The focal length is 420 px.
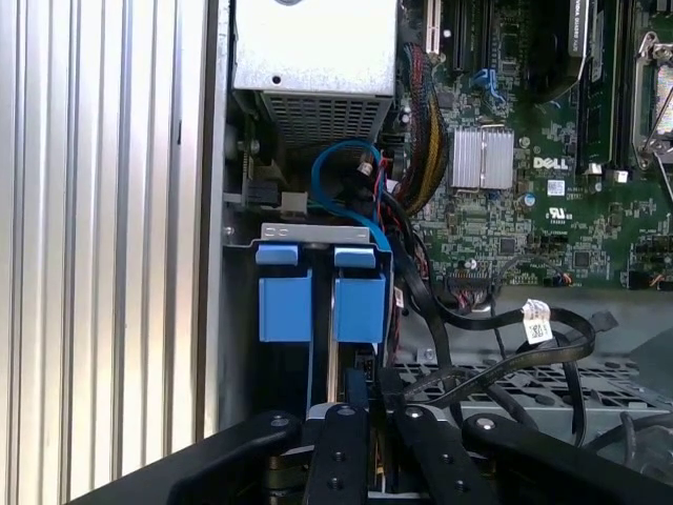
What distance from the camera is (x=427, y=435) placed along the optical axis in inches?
4.14

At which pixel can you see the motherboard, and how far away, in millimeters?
(547, 158), 306 millimeters

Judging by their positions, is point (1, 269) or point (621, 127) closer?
point (621, 127)

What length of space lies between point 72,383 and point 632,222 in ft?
1.48

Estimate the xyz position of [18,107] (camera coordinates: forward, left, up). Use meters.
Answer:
(0.316, 0.245, 0.115)

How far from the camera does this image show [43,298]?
0.32 m

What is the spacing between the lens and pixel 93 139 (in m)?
0.32

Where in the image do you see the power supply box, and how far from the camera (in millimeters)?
[313, 63], 159 millimeters

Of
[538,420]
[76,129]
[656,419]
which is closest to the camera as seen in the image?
[656,419]

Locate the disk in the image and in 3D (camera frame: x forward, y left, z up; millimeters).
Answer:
(360,310), at (171, -9, -22)

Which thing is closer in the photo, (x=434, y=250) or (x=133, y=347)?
(x=434, y=250)

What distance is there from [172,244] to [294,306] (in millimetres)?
193

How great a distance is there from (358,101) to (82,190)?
25.6cm

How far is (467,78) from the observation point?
30.3 centimetres

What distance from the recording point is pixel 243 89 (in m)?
0.16

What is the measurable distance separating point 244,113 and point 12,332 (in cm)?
28.4

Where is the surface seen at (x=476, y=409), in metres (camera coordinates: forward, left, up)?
(0.232, -0.078, -0.085)

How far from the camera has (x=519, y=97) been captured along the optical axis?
0.996 feet

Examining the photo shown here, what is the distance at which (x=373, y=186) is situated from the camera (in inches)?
8.75

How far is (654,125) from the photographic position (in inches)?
12.02
